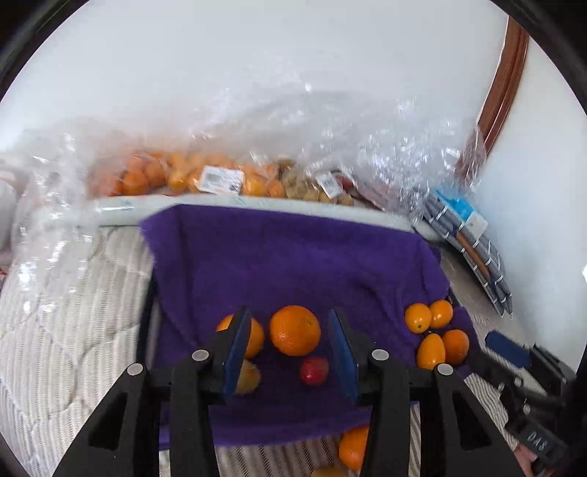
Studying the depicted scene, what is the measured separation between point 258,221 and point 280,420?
0.613ft

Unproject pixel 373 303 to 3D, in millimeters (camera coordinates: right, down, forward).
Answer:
(88, 53, 225)

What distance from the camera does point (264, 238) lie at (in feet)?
0.784

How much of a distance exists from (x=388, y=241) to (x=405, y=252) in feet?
0.098

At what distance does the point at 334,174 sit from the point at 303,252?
0.145 metres

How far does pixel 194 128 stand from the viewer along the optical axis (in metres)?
0.274

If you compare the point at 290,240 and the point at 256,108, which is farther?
the point at 256,108

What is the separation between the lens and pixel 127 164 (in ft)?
0.764

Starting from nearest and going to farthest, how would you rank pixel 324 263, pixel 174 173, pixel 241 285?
pixel 241 285 → pixel 324 263 → pixel 174 173

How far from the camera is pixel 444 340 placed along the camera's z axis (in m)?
0.185

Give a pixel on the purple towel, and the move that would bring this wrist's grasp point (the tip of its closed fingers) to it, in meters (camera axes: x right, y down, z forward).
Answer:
[286,264], offset (-0.003, -0.023, 0.102)

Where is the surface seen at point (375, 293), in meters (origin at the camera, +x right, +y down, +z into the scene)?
(0.092, 0.043, 0.230)

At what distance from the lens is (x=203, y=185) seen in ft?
0.891

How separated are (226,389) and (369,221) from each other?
0.884 feet

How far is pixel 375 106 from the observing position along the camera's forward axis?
0.284 meters

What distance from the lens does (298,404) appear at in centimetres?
14.2

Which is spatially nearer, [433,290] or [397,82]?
[433,290]

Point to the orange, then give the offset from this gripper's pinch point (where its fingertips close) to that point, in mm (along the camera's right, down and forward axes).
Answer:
[294, 330], offset (3, 18, 20)

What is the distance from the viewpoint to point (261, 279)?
21.3cm
